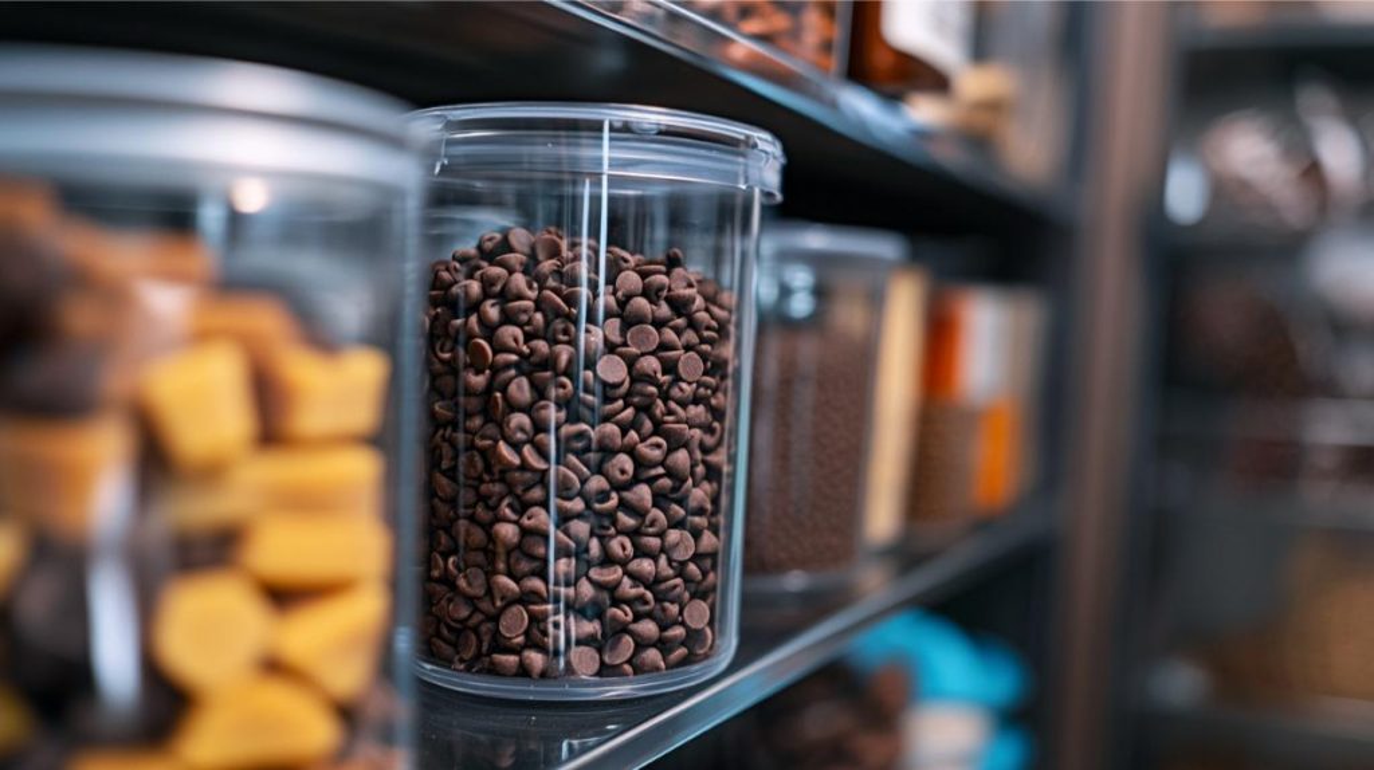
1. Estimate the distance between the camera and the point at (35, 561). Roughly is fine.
417 millimeters from the camera.
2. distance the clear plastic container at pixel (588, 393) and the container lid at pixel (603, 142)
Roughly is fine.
Estimated: 75 millimeters.
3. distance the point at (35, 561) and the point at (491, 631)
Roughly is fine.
193 millimeters or so.
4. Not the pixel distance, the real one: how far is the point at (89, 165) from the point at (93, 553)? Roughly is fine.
About 83 millimeters, straight-line.
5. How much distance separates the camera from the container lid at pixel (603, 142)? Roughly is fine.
Approximately 588 millimeters.
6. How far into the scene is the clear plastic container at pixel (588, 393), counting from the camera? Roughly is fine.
About 579 millimeters.
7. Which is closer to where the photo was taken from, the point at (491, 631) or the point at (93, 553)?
It's the point at (93, 553).
